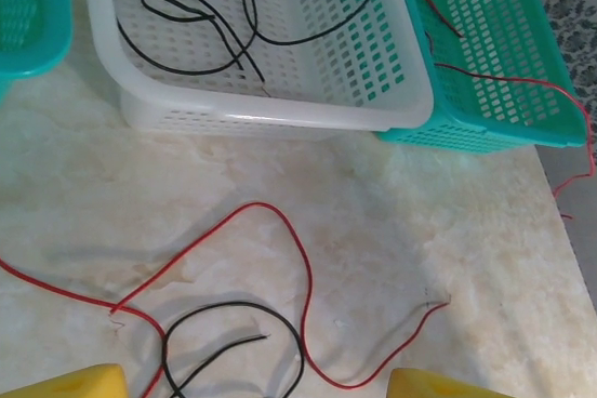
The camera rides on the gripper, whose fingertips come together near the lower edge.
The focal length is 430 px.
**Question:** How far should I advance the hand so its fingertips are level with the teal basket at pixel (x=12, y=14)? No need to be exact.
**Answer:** 23cm

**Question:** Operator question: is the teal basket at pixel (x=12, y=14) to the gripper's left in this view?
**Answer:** yes

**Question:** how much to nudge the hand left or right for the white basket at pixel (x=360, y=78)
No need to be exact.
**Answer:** right by 9cm

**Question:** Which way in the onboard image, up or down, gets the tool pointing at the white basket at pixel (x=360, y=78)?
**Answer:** up

